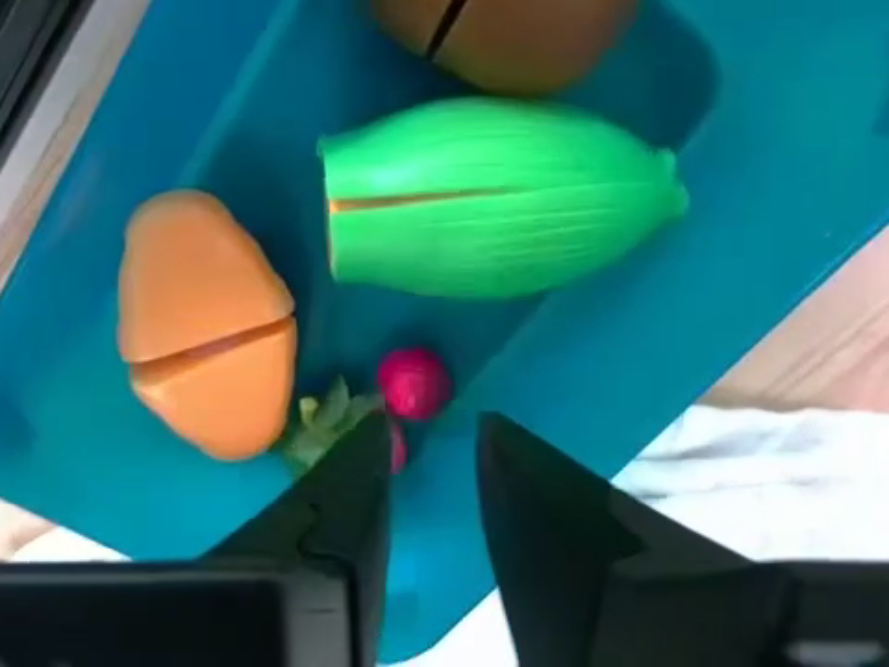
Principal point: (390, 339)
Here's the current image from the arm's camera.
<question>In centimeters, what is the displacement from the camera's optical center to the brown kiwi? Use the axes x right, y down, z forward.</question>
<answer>2.2, -6.0, 11.9</answer>
